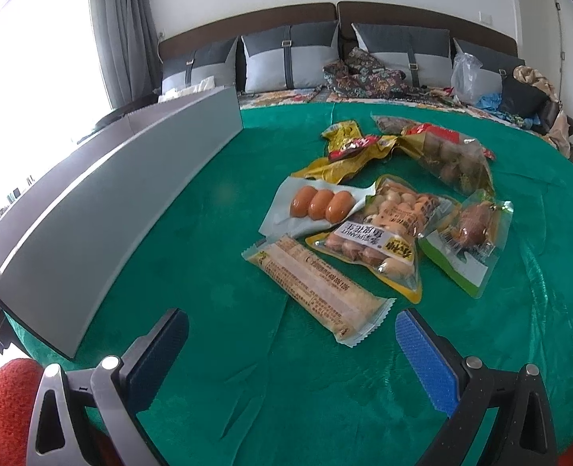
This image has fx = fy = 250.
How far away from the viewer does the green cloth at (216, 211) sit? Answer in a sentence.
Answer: In camera coordinates, the green cloth at (216, 211) has a depth of 257 millimeters.
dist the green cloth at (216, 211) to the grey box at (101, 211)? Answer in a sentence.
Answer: Measured in 3D, the distance from the green cloth at (216, 211) to the grey box at (101, 211) is 123 millimeters.
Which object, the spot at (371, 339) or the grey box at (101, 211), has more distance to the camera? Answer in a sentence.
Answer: For the spot at (371, 339) versus the grey box at (101, 211), the deeper object is the grey box at (101, 211).
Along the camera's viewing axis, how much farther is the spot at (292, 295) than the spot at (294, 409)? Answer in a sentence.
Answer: The extra depth of the spot at (292, 295) over the spot at (294, 409) is 48 millimeters.
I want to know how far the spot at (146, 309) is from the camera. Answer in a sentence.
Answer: In this image, the depth of the spot at (146, 309) is roughly 170 millimeters.
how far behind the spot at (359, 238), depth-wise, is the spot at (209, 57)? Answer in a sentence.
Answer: Seen from the camera, the spot at (209, 57) lies further off than the spot at (359, 238) by about 982 millimeters.
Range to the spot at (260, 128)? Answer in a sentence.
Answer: The z-distance from the camera to the spot at (260, 128) is 453 millimeters.
